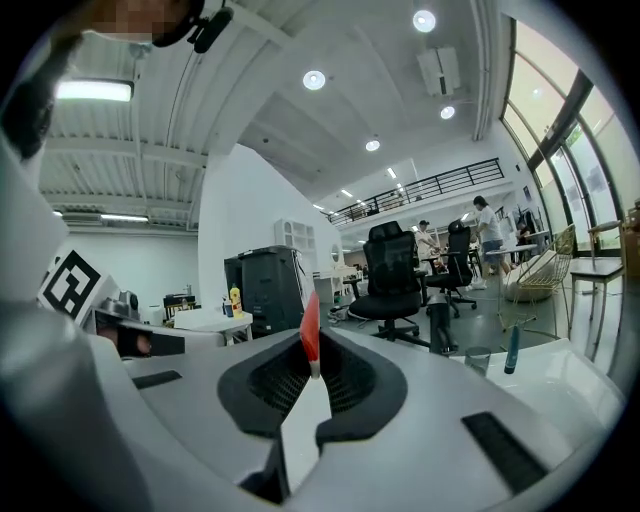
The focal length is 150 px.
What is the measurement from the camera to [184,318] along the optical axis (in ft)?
2.690

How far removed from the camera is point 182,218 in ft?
10.620

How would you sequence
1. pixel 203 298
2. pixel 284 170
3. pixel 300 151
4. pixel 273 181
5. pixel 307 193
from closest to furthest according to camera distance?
1. pixel 203 298
2. pixel 273 181
3. pixel 300 151
4. pixel 284 170
5. pixel 307 193

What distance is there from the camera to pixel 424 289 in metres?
0.949

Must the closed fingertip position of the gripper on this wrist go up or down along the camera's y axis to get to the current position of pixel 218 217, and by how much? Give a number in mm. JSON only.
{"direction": "up", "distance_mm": 460}

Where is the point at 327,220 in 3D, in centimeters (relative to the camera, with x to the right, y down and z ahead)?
(31.9, -107.4, 477.1)

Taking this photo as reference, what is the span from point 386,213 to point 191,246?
684.7cm

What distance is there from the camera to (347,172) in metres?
6.007

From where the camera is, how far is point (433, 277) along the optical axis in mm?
1584

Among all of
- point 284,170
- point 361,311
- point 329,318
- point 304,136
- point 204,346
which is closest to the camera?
point 204,346

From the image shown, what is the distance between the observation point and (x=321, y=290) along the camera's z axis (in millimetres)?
3414

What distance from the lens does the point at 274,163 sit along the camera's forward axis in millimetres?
5886

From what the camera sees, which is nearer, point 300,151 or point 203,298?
point 203,298

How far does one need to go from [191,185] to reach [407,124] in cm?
675.0

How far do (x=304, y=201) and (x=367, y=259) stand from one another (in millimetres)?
3147

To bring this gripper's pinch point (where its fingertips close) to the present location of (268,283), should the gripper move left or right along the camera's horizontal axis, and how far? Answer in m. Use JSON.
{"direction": "left", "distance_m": 0.465}

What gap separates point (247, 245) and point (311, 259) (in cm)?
151.4

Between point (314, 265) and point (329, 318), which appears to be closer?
point (329, 318)

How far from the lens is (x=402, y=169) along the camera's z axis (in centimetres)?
512.6

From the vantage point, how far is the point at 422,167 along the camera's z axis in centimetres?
455.7

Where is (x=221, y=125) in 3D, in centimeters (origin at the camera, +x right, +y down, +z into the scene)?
(-111.5, -149.5, 126.1)

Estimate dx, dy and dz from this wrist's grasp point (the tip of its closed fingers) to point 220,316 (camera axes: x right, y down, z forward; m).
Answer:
(-0.678, 0.390, 0.813)

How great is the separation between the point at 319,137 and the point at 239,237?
5.085 m

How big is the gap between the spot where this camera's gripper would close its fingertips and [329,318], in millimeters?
2229

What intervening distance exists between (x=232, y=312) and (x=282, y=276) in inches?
24.62

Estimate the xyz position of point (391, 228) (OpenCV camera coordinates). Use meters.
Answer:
(0.727, -0.251, 1.390)

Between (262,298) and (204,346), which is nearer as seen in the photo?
(204,346)
